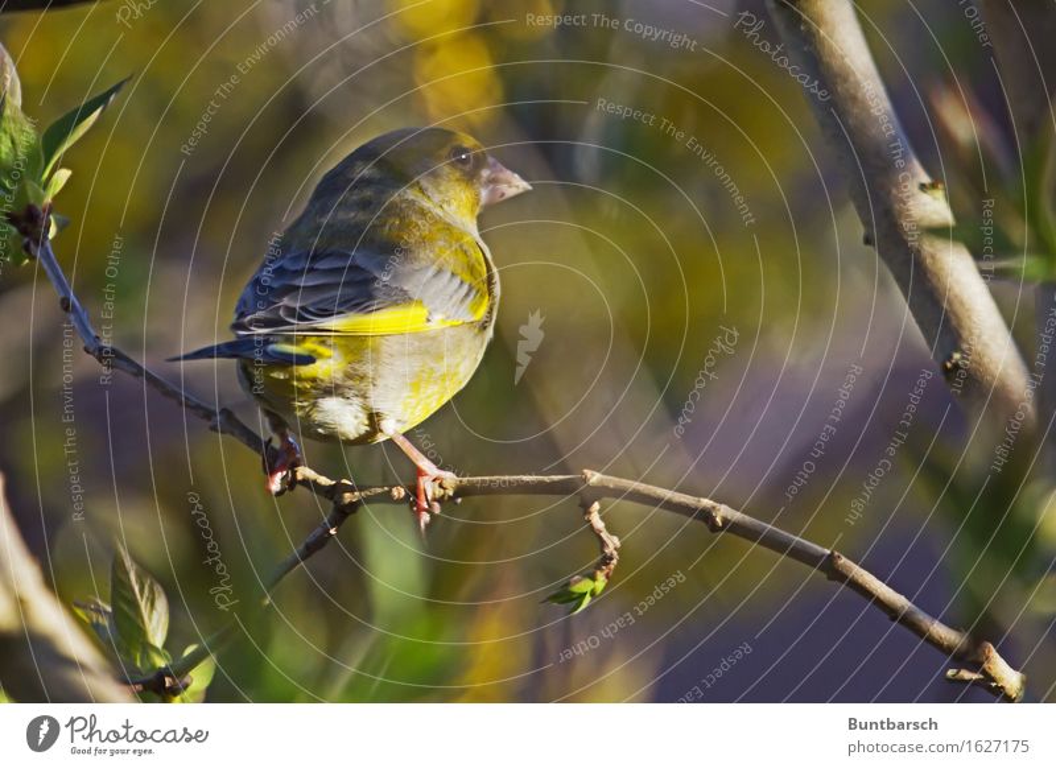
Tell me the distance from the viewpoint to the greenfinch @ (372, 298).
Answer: The image puts the greenfinch @ (372, 298) at a depth of 459 mm.
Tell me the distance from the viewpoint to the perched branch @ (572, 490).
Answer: The image puts the perched branch @ (572, 490) at a depth of 438 mm.
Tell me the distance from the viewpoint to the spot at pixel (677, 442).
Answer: The image puts the spot at pixel (677, 442) at a depth of 522 mm.
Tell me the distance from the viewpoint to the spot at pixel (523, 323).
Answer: The image puts the spot at pixel (523, 323) at a depth of 507 mm.
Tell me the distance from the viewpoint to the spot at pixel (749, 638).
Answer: The image puts the spot at pixel (749, 638) at a depth of 519 mm.
